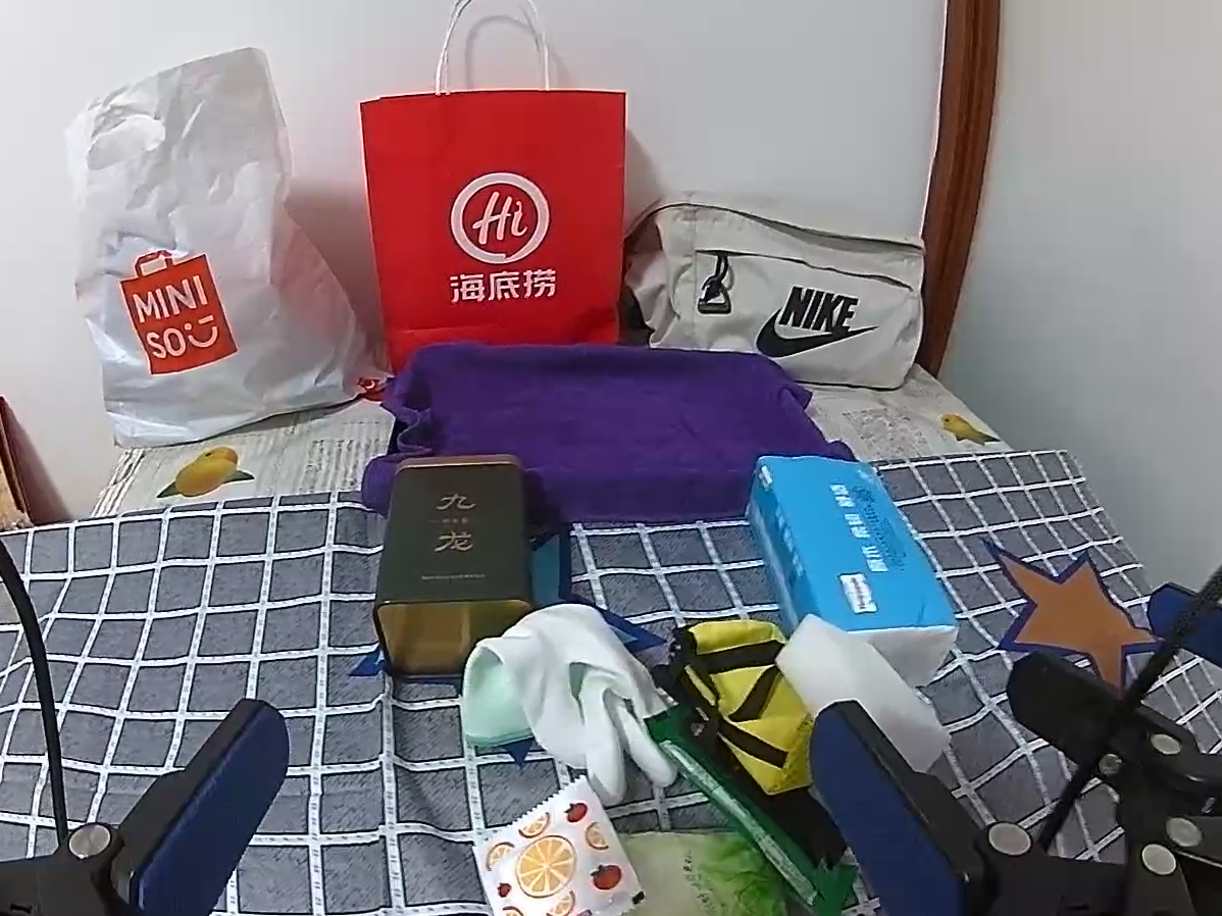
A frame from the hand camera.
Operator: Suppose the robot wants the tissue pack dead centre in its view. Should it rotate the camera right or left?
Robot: right
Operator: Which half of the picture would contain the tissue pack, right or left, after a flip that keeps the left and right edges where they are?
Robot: right
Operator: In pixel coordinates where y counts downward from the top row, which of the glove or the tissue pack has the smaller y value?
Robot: the tissue pack
